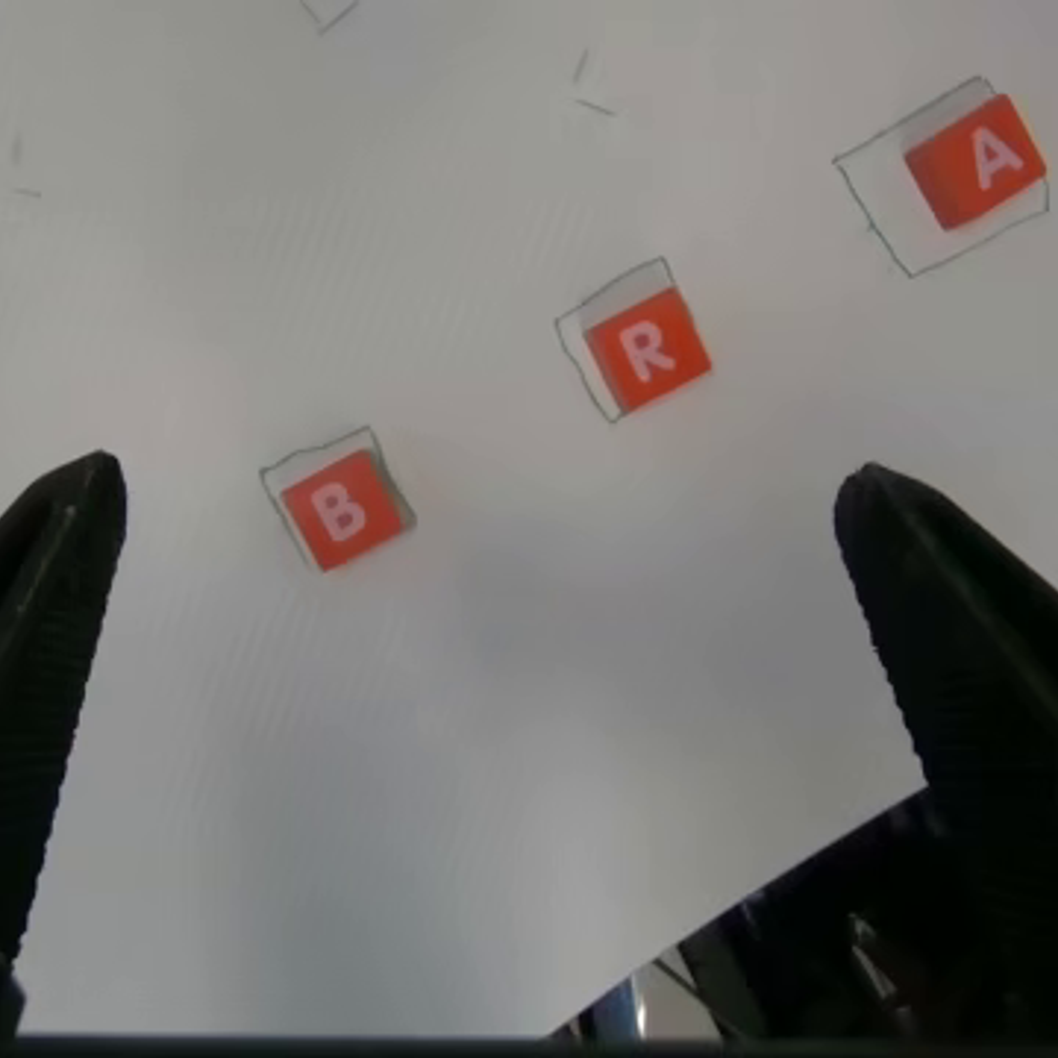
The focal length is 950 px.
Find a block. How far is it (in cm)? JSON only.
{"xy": [977, 166], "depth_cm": 29.7}
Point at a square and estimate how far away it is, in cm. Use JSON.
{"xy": [924, 248], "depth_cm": 31.3}
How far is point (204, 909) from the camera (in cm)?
32.6
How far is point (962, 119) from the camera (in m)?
0.309
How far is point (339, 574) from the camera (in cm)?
31.8
